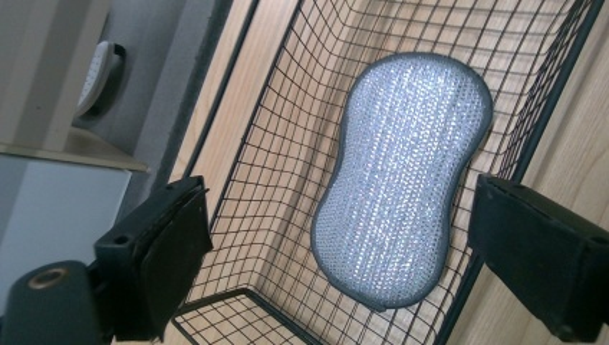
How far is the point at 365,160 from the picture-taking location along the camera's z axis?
0.23 m

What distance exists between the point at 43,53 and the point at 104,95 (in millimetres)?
693

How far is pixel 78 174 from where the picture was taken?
118.4cm

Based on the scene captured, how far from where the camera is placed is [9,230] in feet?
3.50

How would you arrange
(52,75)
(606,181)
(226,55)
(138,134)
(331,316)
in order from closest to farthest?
(606,181) < (331,316) < (226,55) < (52,75) < (138,134)

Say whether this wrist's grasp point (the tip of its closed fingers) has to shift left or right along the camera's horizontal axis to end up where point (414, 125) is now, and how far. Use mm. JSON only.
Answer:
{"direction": "right", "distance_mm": 65}

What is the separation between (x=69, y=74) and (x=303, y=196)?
1.29m

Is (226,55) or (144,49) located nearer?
(226,55)

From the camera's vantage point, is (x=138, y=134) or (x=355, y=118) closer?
(x=355, y=118)

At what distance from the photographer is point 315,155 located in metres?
0.28

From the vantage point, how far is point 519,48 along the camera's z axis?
20.8 centimetres

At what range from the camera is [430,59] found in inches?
8.37

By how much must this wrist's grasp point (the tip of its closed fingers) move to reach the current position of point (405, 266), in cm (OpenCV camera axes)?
(5.6, 5.4, 8.9)

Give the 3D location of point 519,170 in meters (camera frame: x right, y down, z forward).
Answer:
(0.085, -0.001, 0.122)

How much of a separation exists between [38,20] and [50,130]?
371 mm

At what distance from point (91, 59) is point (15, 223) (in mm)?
648

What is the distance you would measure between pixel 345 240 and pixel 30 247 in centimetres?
138.2

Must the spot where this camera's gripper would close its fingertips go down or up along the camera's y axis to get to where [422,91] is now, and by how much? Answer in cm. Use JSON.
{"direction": "up", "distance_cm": 6.3}

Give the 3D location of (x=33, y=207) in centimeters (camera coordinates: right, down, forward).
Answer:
(-96.6, 12.4, 110.2)

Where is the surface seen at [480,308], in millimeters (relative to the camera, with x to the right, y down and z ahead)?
(111, 86, 196)

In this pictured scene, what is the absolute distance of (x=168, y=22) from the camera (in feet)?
5.02

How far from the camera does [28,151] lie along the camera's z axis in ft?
3.50

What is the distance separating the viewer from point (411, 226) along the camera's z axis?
20.4cm

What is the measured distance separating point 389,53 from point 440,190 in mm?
121

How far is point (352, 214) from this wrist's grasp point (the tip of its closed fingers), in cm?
11.7

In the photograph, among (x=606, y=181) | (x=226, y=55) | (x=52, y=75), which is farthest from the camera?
(x=52, y=75)

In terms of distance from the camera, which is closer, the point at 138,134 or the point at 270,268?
the point at 270,268
